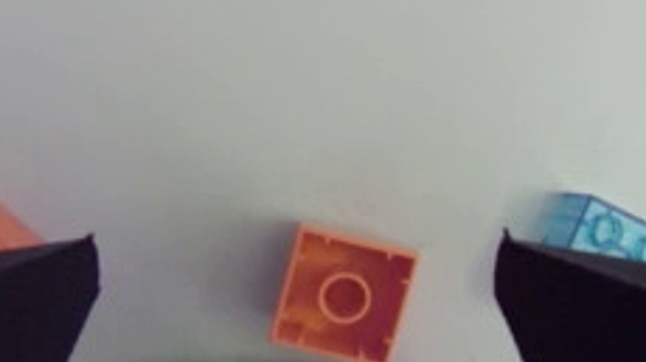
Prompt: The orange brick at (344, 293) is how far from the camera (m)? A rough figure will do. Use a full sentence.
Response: In this image, the depth of the orange brick at (344, 293) is roughly 0.16 m.

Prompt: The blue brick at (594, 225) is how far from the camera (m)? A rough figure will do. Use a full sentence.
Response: In this image, the depth of the blue brick at (594, 225) is roughly 0.15 m.

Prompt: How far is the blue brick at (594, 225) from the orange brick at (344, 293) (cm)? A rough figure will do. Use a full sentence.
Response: Measured point to point, the blue brick at (594, 225) and the orange brick at (344, 293) are 7 cm apart.

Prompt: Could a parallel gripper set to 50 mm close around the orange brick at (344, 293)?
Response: yes

